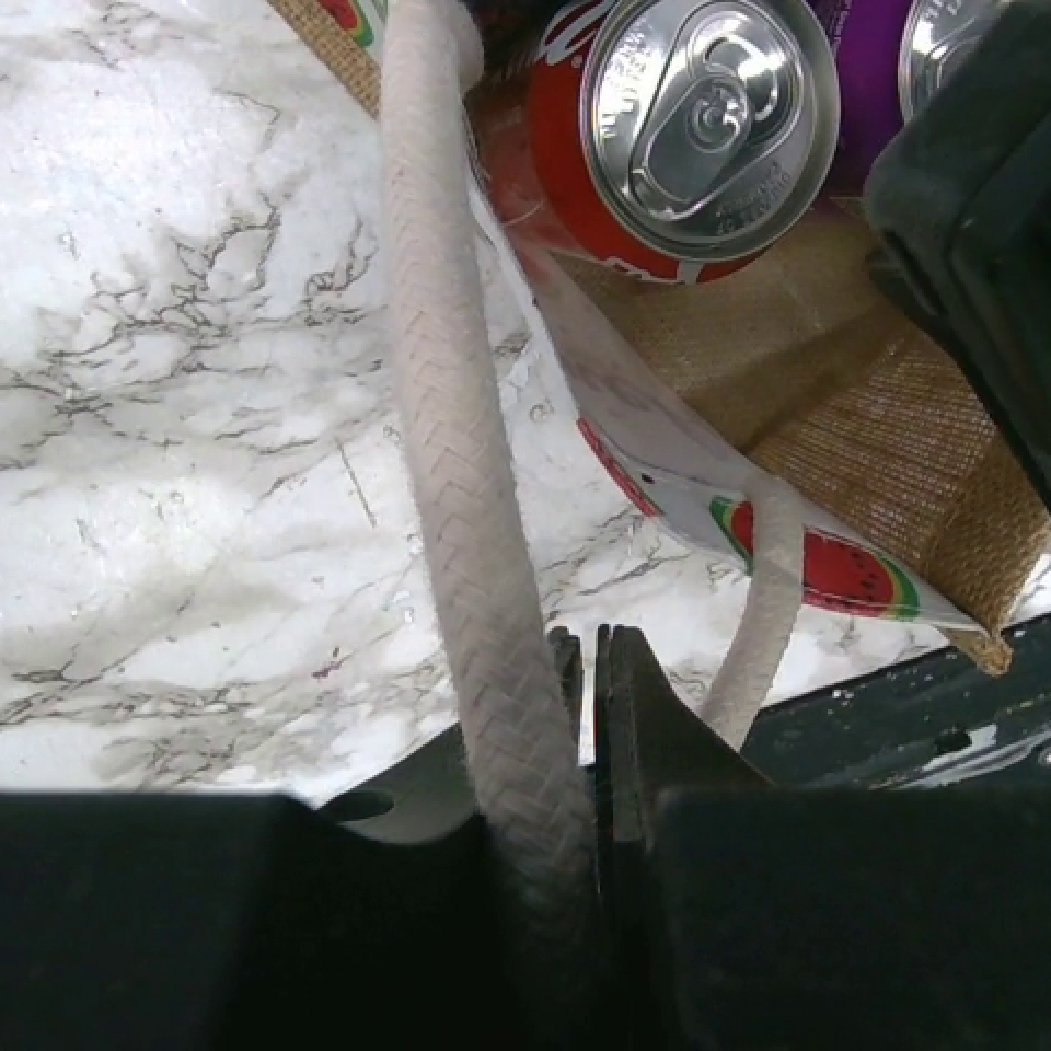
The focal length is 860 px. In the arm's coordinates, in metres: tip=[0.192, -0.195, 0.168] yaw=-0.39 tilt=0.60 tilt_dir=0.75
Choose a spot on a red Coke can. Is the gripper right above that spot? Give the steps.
Red Coke can: at (660, 136)
Spot straight below the gripper: (482, 447)
Error right in the image ≈ 0.024 m
Error up in the image ≈ 0.084 m
Image right, in the arm's axes = (cos(yaw), sin(yaw)) = (cos(-0.39), sin(-0.39)) = (0.925, -0.380)
Image up, in the arm's axes = (-sin(yaw), cos(yaw)) = (0.380, 0.925)
Move = error right × image right + error up × image up = 0.024 × (0.925, -0.380) + 0.084 × (0.380, 0.925) = (0.054, 0.069) m
Goal = tip + move = (0.192, -0.195) + (0.054, 0.069) = (0.246, -0.126) m
Length of the move = √(0.054² + 0.069²) = 0.088 m
Lined up (within 0.02 m)? 0.088 ≥ 0.02, so no
